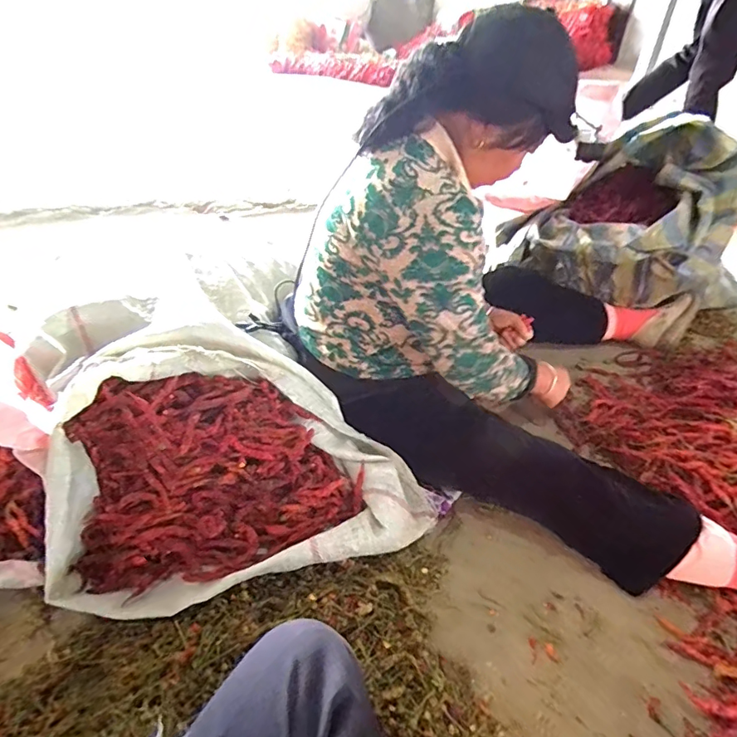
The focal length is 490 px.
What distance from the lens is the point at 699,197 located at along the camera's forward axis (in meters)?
1.089

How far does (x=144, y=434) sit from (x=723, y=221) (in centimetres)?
125.9

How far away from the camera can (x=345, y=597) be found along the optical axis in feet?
2.295

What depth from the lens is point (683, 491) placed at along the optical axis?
0.824 metres

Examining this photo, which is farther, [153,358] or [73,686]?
[153,358]

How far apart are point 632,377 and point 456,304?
2.052ft

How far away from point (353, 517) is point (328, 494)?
0.213 ft

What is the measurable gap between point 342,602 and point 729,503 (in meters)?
0.648

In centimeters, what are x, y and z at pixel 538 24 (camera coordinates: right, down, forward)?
(23.2, -47.1, 67.1)

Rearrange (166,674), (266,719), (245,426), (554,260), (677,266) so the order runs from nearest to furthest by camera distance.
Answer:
1. (266,719)
2. (166,674)
3. (245,426)
4. (677,266)
5. (554,260)

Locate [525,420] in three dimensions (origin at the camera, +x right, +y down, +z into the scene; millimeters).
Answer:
(338, 111, 1052)

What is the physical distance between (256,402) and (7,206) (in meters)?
1.652

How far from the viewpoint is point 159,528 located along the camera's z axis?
0.734 meters

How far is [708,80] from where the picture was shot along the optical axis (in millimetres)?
1788

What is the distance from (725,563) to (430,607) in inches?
17.05

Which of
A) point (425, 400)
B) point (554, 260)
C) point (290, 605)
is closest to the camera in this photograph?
point (290, 605)

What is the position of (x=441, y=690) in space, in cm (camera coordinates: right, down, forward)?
(9.2, 40.8, 62.2)

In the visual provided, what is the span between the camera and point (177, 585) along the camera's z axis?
708 mm

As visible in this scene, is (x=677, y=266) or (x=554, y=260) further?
(x=554, y=260)

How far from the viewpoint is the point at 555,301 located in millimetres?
1276

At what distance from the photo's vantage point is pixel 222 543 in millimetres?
730

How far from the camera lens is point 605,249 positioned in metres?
1.060
